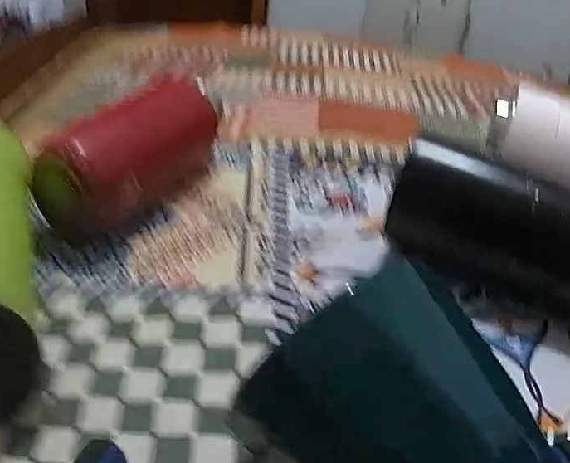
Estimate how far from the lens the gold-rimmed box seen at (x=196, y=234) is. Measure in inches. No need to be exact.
I can't answer that: there isn't a gold-rimmed box in the photo.
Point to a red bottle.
(x=136, y=156)
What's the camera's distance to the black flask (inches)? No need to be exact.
8 inches from the camera.
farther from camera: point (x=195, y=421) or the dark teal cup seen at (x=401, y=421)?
Point (x=195, y=421) lies farther out.
